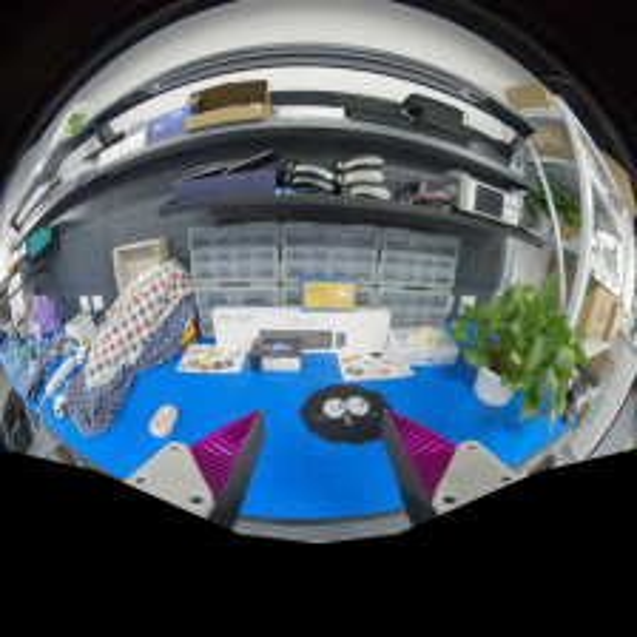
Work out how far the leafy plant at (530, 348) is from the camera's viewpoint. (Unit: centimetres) 40.1cm
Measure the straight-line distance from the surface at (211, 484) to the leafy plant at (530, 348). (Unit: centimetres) 61.3cm
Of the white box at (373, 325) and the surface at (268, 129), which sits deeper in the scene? the white box at (373, 325)
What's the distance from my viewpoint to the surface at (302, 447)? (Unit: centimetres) 45.9cm
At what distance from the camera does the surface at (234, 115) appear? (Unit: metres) 0.454m
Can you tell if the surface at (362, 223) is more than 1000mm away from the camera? nope
